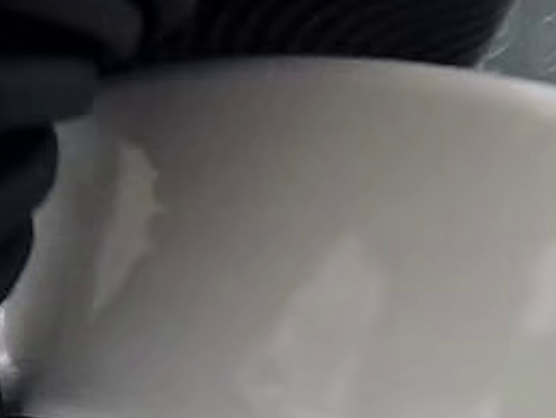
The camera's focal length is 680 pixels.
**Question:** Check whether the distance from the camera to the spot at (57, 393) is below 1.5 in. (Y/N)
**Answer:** N

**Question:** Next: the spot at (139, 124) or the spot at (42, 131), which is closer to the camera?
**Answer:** The spot at (42, 131) is closer.

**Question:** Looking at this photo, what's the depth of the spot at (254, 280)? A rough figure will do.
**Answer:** That's 3 in.

